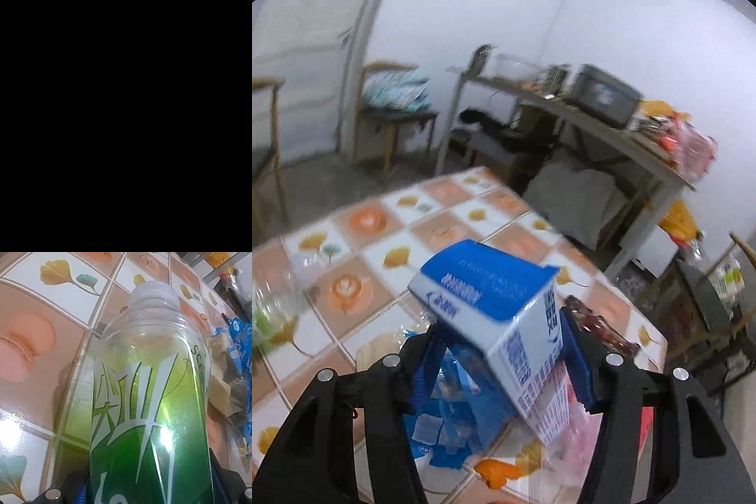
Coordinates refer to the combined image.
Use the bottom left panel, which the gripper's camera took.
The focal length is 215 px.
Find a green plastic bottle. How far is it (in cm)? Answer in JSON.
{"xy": [152, 458], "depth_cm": 8.0}
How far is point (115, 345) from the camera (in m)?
0.108
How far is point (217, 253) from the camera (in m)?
1.577
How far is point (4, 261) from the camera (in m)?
0.133
